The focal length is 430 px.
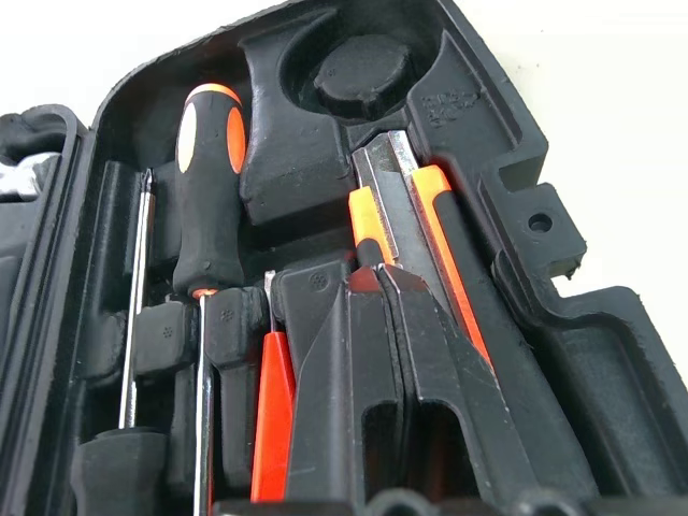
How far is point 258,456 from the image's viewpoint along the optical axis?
94mm

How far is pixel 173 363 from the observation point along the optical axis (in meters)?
0.110

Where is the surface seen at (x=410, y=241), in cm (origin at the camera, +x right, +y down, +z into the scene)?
(1.7, -0.5, 11.3)

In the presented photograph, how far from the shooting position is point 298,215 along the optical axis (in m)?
0.128

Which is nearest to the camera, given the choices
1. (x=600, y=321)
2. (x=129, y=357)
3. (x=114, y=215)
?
(x=600, y=321)

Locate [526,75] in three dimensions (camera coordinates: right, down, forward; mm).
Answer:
(59, -60, 136)

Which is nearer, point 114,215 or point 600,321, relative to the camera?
point 600,321

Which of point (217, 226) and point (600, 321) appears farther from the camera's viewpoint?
point (217, 226)

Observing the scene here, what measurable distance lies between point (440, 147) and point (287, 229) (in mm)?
51

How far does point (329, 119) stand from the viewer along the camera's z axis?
13.2 centimetres

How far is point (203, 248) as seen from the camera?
0.120 metres

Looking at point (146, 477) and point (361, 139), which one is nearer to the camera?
point (146, 477)

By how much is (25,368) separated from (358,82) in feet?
0.422

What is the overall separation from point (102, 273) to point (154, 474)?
6.5cm

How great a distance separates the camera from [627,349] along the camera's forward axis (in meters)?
0.082

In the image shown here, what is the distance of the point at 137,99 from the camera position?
0.169m

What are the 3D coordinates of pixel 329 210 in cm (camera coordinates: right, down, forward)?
(-0.5, -1.5, 12.8)

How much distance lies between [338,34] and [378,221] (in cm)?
8.3

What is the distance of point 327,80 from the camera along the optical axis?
143 millimetres

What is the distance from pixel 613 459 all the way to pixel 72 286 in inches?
5.58

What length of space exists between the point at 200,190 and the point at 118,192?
0.045 meters

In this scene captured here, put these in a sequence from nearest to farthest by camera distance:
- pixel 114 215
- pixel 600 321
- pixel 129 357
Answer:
pixel 600 321 < pixel 129 357 < pixel 114 215

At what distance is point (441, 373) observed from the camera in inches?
2.43
